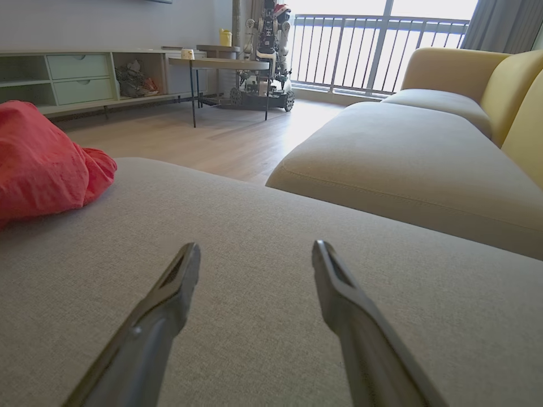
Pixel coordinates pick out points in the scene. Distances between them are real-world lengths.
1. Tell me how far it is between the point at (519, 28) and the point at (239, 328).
about 3.762 metres
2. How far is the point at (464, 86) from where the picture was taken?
about 2.293 metres
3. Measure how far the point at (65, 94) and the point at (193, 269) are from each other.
about 2.230 metres
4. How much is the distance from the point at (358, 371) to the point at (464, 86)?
about 2.827 metres
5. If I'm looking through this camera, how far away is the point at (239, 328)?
about 0.178 metres
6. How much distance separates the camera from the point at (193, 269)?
about 0.097 metres
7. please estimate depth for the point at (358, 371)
about 0.064 metres
